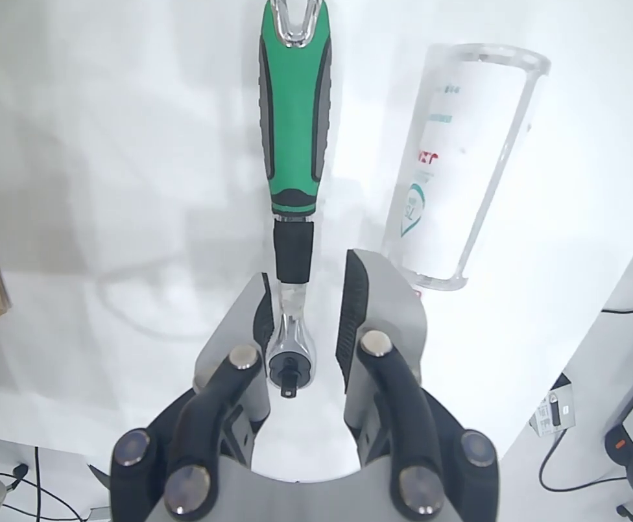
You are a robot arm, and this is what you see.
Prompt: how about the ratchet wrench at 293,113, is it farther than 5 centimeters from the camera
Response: yes

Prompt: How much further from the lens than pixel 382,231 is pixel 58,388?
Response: 6.2 centimeters

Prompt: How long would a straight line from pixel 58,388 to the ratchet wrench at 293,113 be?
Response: 26.8 centimeters

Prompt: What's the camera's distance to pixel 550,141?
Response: 14.6 centimeters

